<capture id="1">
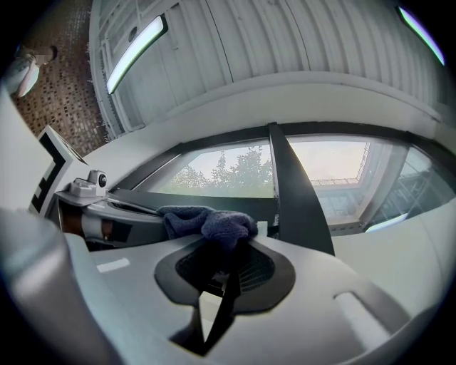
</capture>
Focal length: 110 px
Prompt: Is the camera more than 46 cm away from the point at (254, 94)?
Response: Yes

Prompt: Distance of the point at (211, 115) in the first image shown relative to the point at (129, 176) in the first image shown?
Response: Approx. 81.1 cm

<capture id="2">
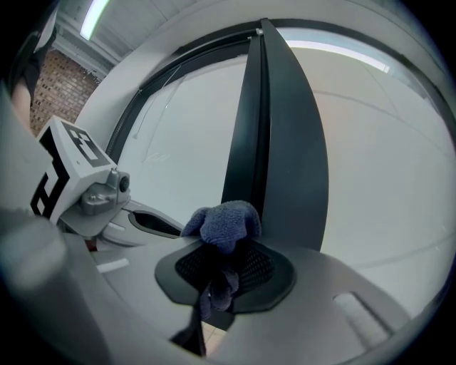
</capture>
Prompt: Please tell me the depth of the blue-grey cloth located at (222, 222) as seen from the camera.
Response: Approx. 7.7 cm

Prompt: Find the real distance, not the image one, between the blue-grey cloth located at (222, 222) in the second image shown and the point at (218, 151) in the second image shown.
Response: Approx. 19.4 cm

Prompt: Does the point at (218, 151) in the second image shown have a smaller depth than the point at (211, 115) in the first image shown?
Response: Yes

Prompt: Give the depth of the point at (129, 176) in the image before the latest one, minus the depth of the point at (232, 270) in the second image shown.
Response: 53.8 cm

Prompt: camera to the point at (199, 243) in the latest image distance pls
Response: Approx. 7.4 cm

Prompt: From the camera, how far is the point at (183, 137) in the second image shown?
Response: Approx. 29.9 cm

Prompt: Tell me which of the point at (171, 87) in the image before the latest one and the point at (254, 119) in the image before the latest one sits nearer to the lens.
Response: The point at (254, 119) in the image before the latest one

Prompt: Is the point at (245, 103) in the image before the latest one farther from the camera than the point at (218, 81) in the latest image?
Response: Yes

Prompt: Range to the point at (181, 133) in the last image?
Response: Approx. 30.8 cm

